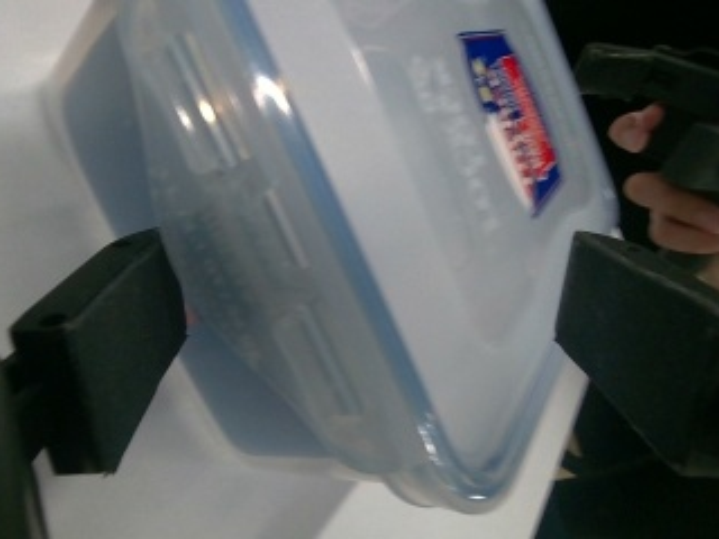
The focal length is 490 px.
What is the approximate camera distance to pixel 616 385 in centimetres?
9.3

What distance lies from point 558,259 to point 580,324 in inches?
1.73

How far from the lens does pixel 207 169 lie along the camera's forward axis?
7.5 cm

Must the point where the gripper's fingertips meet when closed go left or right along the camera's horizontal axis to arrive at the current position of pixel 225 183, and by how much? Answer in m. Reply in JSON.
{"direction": "left", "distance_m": 0.021}

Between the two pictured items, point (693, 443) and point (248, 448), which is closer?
point (693, 443)

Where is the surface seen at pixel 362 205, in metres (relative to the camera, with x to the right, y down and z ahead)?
(0.000, -0.010, 0.079)

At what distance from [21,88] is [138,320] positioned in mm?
72

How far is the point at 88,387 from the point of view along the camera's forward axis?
0.203ft

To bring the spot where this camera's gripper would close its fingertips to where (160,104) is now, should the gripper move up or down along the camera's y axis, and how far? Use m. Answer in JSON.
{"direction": "up", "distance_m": 0.021}

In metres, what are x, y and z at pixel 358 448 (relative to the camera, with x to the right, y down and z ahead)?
(0.000, 0.030, 0.083)

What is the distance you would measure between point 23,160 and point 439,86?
9.3 centimetres

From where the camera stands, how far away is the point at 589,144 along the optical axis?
0.687 ft

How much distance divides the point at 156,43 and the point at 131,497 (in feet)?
0.30

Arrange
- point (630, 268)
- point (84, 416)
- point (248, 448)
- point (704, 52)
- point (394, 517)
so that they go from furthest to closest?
point (704, 52) → point (394, 517) → point (248, 448) → point (630, 268) → point (84, 416)

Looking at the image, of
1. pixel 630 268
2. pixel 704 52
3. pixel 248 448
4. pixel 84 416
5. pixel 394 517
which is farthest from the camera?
pixel 704 52

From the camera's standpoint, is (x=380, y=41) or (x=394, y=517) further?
(x=394, y=517)

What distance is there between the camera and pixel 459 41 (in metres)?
0.12

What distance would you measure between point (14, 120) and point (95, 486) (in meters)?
0.08

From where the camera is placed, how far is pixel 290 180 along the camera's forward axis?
0.07 metres

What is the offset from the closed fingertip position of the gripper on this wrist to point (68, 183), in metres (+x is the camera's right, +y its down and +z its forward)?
(-0.068, -0.015, 0.002)

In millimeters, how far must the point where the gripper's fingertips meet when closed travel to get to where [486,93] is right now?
56

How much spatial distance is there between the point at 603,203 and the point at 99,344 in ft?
0.64

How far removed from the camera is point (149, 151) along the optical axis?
0.263ft

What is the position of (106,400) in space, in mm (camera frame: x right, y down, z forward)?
(-35, 18, 67)

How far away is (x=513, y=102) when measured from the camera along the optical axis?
14.3cm

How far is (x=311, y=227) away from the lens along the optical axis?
73 mm

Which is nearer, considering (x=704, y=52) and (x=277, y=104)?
(x=277, y=104)
